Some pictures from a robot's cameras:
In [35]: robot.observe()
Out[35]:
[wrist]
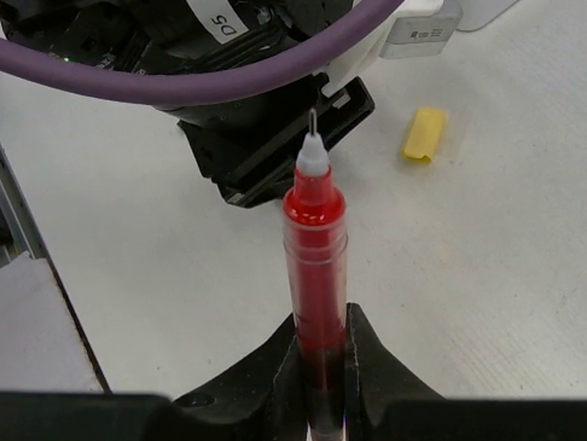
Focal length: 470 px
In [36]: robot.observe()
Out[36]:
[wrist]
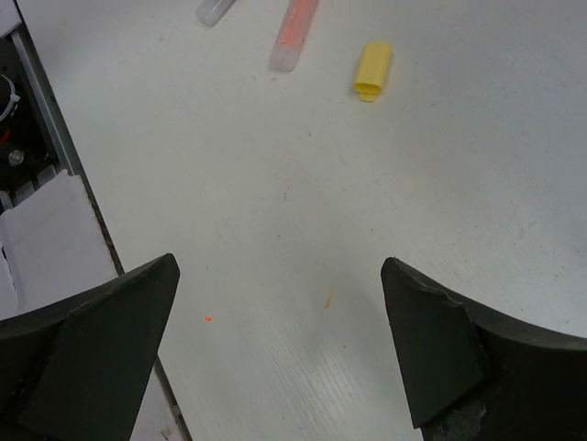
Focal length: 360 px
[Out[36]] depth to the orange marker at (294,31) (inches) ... 12.4
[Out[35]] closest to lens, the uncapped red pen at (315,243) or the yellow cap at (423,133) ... uncapped red pen
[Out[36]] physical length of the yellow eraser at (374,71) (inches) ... 1.9
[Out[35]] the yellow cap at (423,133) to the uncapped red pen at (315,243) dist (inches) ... 11.0
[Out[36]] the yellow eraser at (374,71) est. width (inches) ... 0.9
